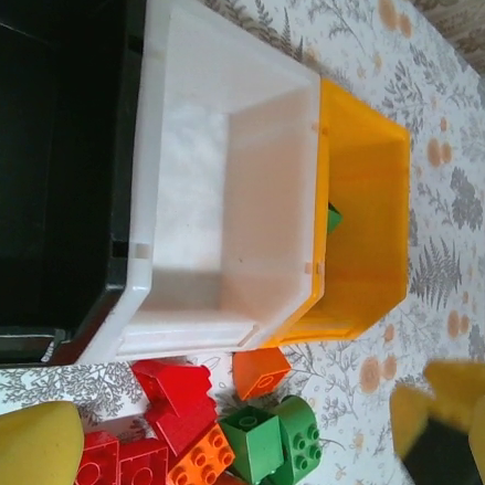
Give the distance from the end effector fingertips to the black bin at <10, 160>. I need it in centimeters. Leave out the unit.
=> 20.0
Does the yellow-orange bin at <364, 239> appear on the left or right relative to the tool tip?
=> right
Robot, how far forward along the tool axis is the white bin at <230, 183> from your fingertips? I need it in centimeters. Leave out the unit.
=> 23.6
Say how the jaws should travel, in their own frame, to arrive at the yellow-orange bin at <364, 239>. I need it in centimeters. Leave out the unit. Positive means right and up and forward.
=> 8.0, -7.3, 27.2
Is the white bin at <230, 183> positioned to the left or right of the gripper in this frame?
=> left
